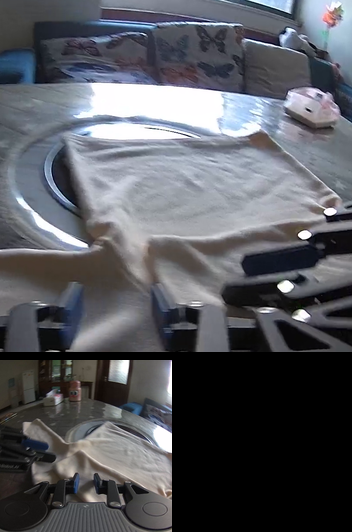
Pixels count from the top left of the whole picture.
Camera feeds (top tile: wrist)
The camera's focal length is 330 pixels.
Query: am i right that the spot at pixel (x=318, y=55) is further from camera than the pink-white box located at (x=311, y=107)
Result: yes
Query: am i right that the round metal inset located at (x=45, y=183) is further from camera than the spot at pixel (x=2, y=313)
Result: yes
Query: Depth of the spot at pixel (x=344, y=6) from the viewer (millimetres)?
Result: Around 2392 millimetres.
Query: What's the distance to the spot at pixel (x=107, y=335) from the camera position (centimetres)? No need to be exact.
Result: Maybe 16 centimetres.
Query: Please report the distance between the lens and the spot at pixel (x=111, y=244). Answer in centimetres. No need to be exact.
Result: I'd estimate 21 centimetres.
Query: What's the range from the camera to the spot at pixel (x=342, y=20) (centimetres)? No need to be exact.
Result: Its depth is about 245 centimetres.
